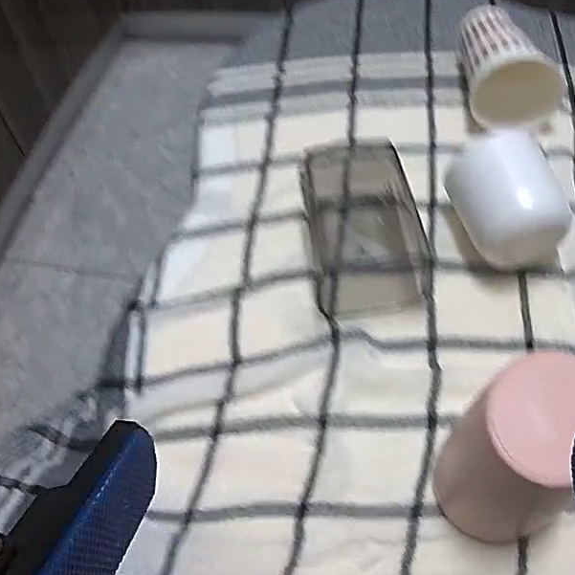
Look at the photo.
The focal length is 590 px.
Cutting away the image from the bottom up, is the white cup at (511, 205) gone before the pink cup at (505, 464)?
no

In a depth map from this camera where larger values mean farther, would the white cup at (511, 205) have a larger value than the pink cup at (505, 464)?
yes

